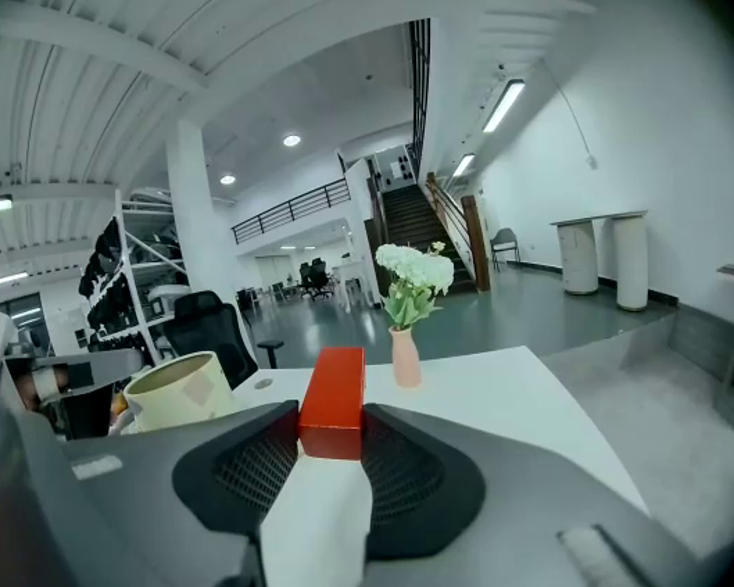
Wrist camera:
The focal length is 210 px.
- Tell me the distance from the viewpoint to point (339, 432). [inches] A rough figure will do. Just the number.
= 4
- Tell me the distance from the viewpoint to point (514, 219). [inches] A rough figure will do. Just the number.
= 128
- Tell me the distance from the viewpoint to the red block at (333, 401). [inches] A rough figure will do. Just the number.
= 4
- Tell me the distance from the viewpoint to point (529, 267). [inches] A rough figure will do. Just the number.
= 128
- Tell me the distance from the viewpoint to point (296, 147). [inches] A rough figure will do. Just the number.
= 225
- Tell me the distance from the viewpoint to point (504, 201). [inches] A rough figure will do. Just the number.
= 132
